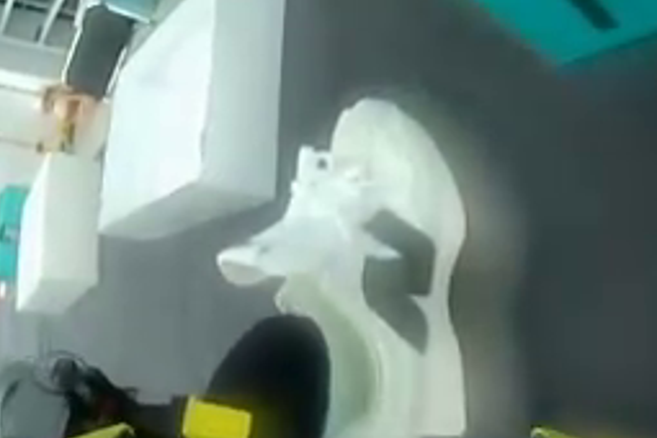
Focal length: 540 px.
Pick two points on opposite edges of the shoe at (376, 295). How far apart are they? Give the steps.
True size ≈ 24.8 cm
Opposite edges: (298, 153), (452, 433)
Size in the image = √((452 − 298)² + (433 − 153)²) = 320 px
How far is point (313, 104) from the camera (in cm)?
58.5
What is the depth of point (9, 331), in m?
2.379
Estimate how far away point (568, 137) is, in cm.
35.3
